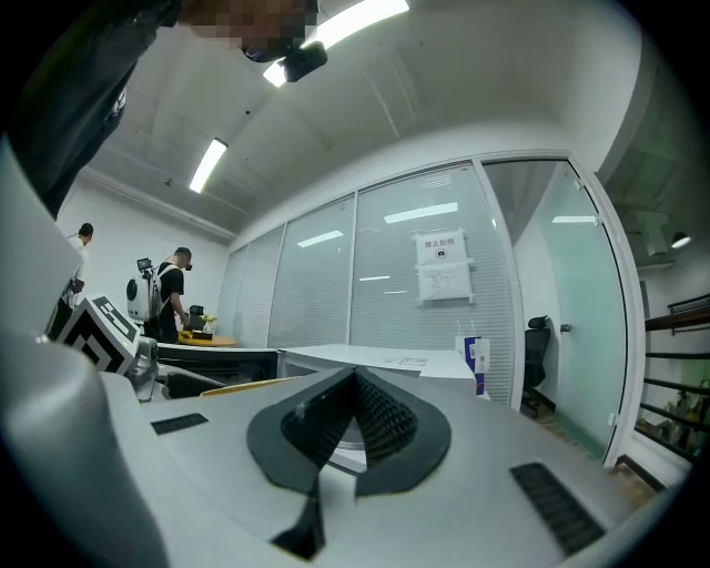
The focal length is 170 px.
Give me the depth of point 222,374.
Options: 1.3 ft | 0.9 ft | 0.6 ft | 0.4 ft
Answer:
0.9 ft
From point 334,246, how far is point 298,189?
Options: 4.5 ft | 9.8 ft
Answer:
4.5 ft
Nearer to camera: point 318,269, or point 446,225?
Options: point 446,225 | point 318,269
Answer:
point 446,225
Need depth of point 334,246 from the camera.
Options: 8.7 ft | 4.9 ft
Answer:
4.9 ft
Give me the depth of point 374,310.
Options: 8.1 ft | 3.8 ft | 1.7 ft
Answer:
3.8 ft
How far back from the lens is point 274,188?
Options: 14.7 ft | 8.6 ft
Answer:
8.6 ft
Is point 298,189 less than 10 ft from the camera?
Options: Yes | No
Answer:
Yes
